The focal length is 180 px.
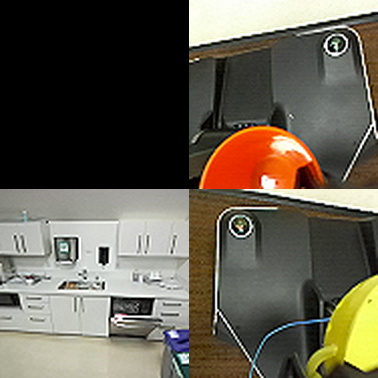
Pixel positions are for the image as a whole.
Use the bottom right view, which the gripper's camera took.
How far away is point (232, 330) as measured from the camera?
400 millimetres

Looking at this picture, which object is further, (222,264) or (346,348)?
(222,264)

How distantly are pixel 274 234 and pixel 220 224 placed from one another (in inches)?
5.19

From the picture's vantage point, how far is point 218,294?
1.341 ft

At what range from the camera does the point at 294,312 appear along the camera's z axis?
17.05 inches

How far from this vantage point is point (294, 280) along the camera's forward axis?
44.8 centimetres

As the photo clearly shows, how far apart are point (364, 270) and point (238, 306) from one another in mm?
371

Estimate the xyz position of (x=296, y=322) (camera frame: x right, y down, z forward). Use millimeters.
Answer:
(30, 91, 424)

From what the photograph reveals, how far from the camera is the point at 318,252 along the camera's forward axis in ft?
1.684

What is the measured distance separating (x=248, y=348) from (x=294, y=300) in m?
0.151

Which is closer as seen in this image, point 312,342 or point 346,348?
point 346,348

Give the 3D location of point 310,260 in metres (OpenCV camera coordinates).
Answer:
(0.069, -0.059, 0.465)

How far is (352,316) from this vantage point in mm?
124

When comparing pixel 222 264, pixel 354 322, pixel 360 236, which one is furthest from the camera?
pixel 360 236

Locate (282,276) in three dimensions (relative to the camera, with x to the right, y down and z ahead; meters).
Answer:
(-0.003, -0.017, 0.445)

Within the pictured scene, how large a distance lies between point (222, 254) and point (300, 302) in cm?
21.8

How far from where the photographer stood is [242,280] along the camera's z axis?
0.425m

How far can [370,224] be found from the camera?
0.532 m

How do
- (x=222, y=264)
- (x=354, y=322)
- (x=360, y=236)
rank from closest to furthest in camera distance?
1. (x=354, y=322)
2. (x=222, y=264)
3. (x=360, y=236)

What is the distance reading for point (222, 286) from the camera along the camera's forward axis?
0.413 m

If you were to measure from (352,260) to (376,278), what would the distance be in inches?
17.14

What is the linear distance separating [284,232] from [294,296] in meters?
0.166
